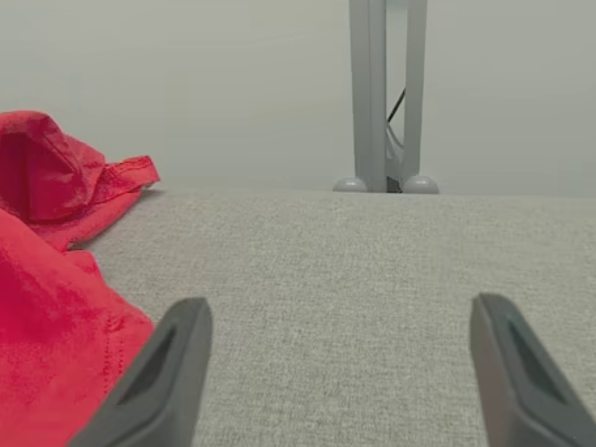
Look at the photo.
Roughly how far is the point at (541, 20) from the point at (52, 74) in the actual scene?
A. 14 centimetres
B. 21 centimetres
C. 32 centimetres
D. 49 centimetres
D

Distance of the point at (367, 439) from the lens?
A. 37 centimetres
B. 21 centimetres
B

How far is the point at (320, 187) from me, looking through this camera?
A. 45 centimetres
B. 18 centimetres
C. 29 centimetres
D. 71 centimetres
D

